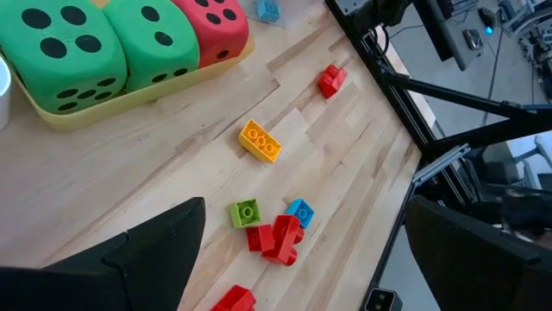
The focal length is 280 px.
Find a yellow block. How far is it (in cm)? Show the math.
Position in the image: (257, 142)
Edges: (243, 129), (276, 156)
Size in pixels = √((276 - 243)² + (156 - 129)²) = 43 px
Actual size ≈ 6.2 cm
Distance from the camera = focal length × actual size / size in pixels = 280 × 6.2 / 43 = 40.4 cm
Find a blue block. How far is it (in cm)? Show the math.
Position in the image: (299, 210)
Edges: (291, 203), (310, 220)
Size in pixels = √((310 - 291)² + (220 - 203)²) = 25 px
Actual size ≈ 3.9 cm
Distance from the camera = focal length × actual size / size in pixels = 280 × 3.9 / 25 = 43.7 cm
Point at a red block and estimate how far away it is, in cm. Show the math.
Position in the image: (260, 233)
Edges: (258, 226), (263, 251)
Size in pixels = √((263 - 258)² + (251 - 226)²) = 25 px
Actual size ≈ 3.1 cm
Distance from the camera = focal length × actual size / size in pixels = 280 × 3.1 / 25 = 34.7 cm
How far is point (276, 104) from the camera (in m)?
0.461
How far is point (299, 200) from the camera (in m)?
0.411
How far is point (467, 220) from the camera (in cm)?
8.1
